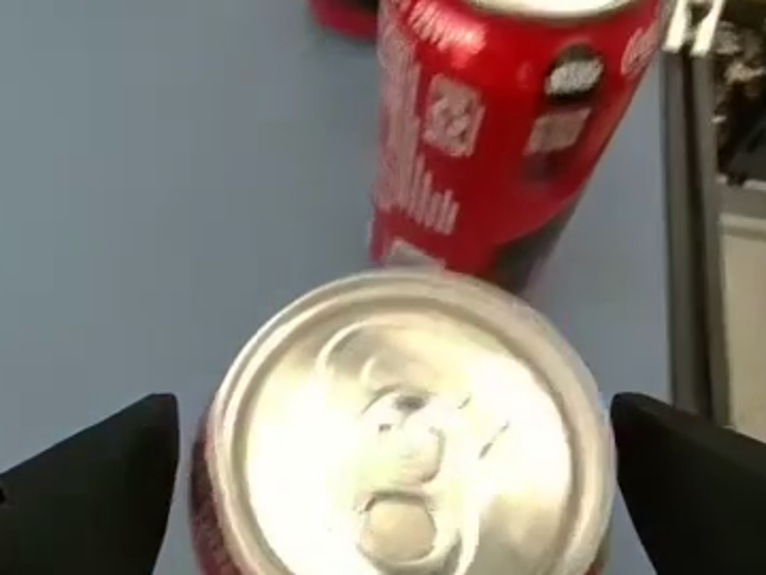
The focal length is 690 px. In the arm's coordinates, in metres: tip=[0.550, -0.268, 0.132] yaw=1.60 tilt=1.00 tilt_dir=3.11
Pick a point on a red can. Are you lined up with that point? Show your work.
Red can: pixel (394, 473)
Going straight down, the gripper lands at: (395, 425)
Gap right in the picture ≈ -0.002 m
Gap up in the picture ≈ -0.013 m
Picture right, in the arm's axes = (cos(yaw), sin(yaw)) = (cos(1.60), sin(1.60)) = (-0.029, 1.000)
Picture up, in the arm's axes = (-sin(yaw), cos(yaw)) = (-1.000, -0.029)
Move = gap right × picture right + gap up × picture up = -0.002 × (-0.029, 1.000) + (-0.013) × (-1.000, -0.029) = (0.013, -0.002) m
Target = tip + move = (0.550, -0.268) + (0.013, -0.002) = (0.563, -0.270) m
Distance to move = √(0.013² + (-0.002)²) = 0.013 m
Lined up (within 0.02 m)? 0.013 < 0.02, so yes
